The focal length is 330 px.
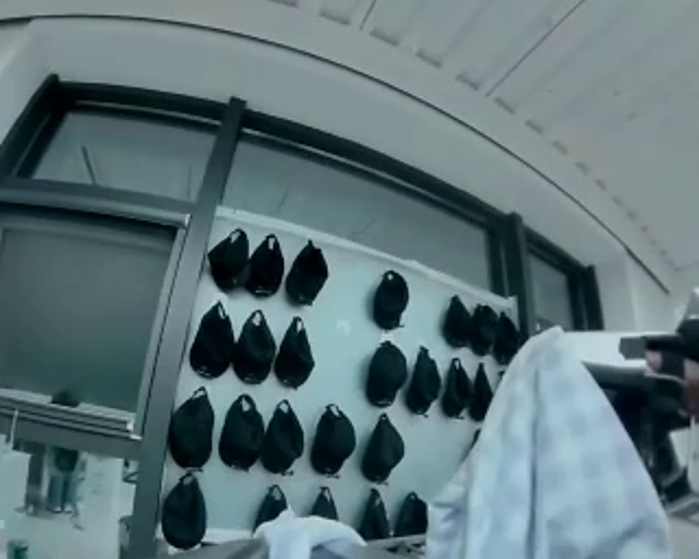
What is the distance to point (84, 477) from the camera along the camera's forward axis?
79.0 centimetres

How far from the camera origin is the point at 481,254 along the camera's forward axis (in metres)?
2.071

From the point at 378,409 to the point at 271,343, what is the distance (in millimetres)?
519

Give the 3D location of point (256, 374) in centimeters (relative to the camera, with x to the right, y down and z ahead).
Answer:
(-32.1, 32.6, 108.0)

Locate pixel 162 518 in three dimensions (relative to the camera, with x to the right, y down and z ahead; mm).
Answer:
(-564, 722, 720)

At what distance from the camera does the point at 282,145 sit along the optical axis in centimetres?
168.5

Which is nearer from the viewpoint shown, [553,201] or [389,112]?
[389,112]

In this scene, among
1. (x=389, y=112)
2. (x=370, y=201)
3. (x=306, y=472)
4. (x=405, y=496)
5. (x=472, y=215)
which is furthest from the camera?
(x=472, y=215)

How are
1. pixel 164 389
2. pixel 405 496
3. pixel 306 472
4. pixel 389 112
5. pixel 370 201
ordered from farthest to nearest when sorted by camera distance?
pixel 370 201, pixel 389 112, pixel 405 496, pixel 306 472, pixel 164 389

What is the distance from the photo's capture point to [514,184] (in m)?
1.900

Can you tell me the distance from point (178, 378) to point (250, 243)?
2.052 ft

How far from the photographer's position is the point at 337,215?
5.451ft

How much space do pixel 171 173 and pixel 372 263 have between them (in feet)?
3.284

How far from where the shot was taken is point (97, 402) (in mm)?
951

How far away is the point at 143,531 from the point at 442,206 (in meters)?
2.136

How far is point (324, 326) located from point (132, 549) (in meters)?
1.053

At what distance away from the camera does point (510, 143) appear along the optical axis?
178.1 cm

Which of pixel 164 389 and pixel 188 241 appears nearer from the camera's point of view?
pixel 164 389

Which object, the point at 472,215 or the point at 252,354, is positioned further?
the point at 472,215

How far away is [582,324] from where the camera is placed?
2.294 m

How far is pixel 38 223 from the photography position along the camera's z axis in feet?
3.249

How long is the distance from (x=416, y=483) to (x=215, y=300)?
1111 millimetres

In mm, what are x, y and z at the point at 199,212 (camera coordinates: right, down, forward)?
(-536, -267, 1160)
